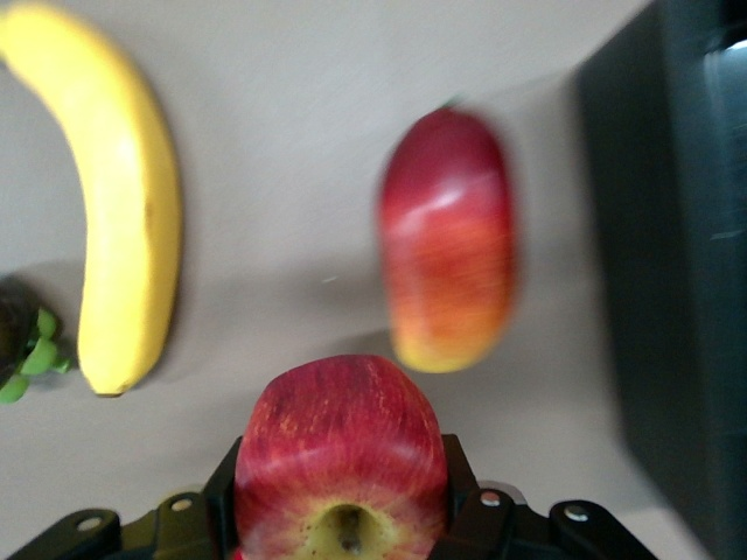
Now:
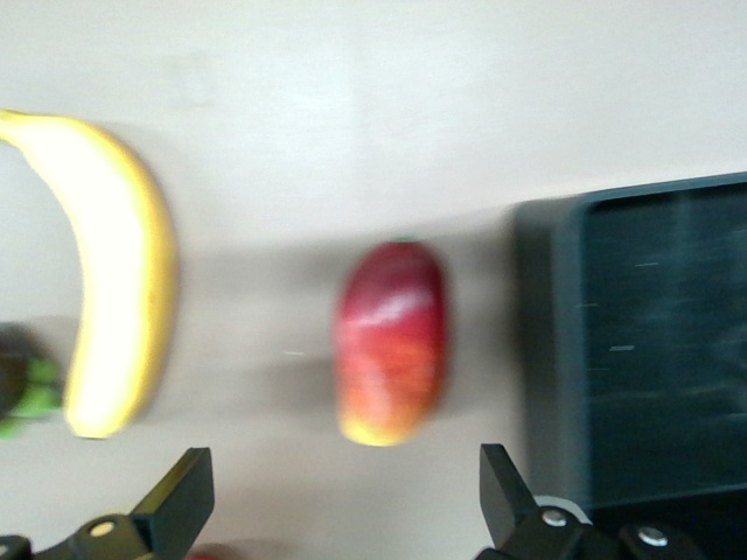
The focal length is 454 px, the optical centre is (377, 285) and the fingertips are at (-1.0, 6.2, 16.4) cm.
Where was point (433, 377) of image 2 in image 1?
[505, 268]
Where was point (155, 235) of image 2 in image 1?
[149, 137]
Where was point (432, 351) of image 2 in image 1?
[501, 235]
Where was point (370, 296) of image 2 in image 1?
[416, 177]
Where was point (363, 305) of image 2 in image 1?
[409, 188]
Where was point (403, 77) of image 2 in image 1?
out of view
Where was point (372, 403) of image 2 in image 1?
[433, 311]
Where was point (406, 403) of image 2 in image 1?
[475, 305]
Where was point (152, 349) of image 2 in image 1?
[156, 275]
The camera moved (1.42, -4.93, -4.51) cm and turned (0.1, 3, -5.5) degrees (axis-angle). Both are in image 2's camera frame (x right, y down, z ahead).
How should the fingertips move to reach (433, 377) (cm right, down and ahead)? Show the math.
Match in image 1: (505, 268)
Lens distortion: small
Corrected for the turn = (505, 268) rotated by (-0.1, -3, 5.5) degrees = (481, 280)
Disparity in y = 280 - 377 = -97 px
Pixels from centre = 280 - 285 = -5 px
Depth = (focal length · move down - pixels from centre · move ahead) / disparity = (454 · (-4.93) - (-5) · (-4.51)) / (-97) = (-2238.22 - 22.55) / (-97) = -2260.77 / (-97) = 23.3 cm
Right of the camera = (x - centre x) · depth / focal length = (433 - 377) · 23.3 / 454 = 2.9 cm
Down from the camera = (y - centre y) · depth / focal length = (377 - 285) · 23.3 / 454 = 4.7 cm
From the fingertips = (right, down, depth) - fingertips = (2.9, 4.7, 23.3) - (-1.0, 6.2, 16.4) = (3.9, -1.5, 6.9) cm
Is that point where the fingertips would close? no
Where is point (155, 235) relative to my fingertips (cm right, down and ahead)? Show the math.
Match in image 1: (149, 137)
Lens distortion: small
Corrected for the turn = (149, 137) rotated by (-0.1, -3, 5.5) degrees = (134, 111)
Disparity in y = 111 - 235 = -124 px
Pixels from centre = 111 - 285 = -174 px
Depth = (focal length · move down - pixels from centre · move ahead) / disparity = (454 · (-4.93) - (-174) · (-4.51)) / (-124) = (-2238.22 - 784.74) / (-124) = -3022.96 / (-124) = 24.4 cm
Right of the camera = (x - centre x) · depth / focal length = (155 - 377) · 24.4 / 454 = -11.9 cm
Down from the camera = (y - centre y) · depth / focal length = (235 - 285) · 24.4 / 454 = -2.7 cm
From the fingertips = (right, down, depth) - fingertips = (-11.9, -2.7, 24.4) - (-1.0, 6.2, 16.4) = (-10.9, -8.9, 8.0) cm
Is that point where the fingertips would close? no
